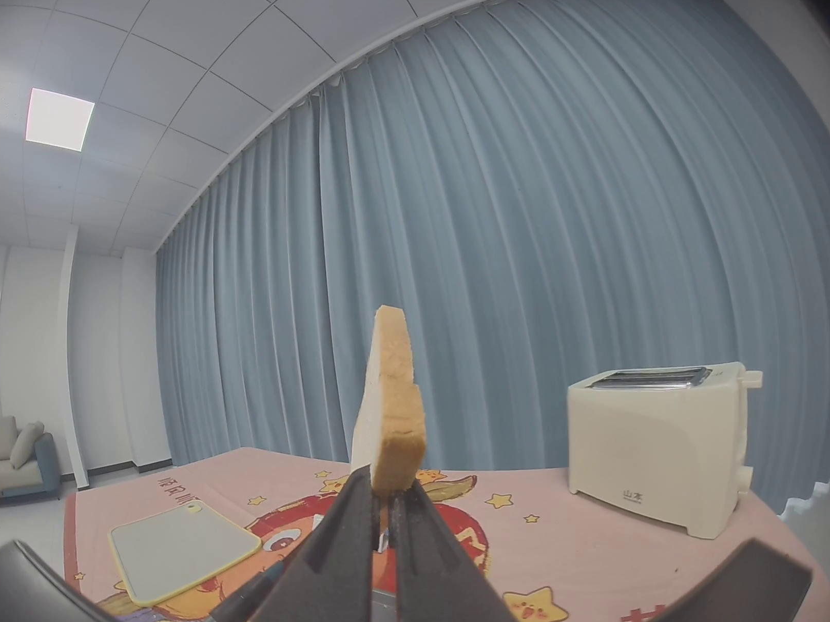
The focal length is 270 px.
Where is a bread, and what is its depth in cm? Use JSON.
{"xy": [391, 412], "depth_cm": 7.4}
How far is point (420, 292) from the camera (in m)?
1.01
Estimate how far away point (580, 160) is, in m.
0.68
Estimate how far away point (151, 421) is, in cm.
253.4
